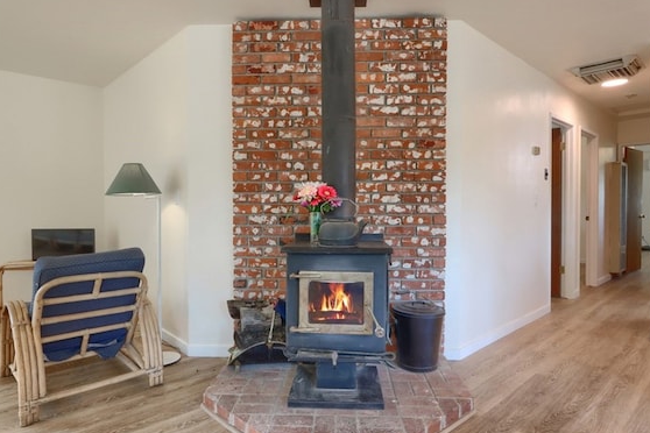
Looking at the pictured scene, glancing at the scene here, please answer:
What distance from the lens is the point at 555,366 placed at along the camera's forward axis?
262 centimetres

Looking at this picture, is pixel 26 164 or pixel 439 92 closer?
pixel 439 92

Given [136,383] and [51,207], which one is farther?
[51,207]

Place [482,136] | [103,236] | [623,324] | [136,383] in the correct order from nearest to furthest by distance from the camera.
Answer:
[136,383] → [482,136] → [623,324] → [103,236]

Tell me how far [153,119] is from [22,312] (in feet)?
6.05

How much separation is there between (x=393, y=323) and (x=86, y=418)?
1826 mm

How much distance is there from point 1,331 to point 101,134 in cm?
247

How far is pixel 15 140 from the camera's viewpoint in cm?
383

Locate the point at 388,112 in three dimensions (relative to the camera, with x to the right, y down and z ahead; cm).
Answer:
(46, -75, 268)

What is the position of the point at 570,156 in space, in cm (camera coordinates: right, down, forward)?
(280, -69, 424)

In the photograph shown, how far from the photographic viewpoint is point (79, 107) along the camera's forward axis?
13.5 feet

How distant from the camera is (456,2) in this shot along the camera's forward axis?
2448mm

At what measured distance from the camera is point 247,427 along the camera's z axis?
1852 mm

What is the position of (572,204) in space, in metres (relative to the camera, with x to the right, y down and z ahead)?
(2.80, -0.14, 4.22)

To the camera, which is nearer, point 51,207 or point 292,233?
point 292,233

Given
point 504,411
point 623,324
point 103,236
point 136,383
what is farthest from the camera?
point 103,236

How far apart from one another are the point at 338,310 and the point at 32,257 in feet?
11.4

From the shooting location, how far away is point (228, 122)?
9.16 ft

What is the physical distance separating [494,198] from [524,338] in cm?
121

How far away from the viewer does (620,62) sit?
3.35 metres

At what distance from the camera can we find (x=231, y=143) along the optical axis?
279 cm

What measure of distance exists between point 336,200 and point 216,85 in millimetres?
1449

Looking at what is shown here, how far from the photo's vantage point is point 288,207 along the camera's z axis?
9.02 feet
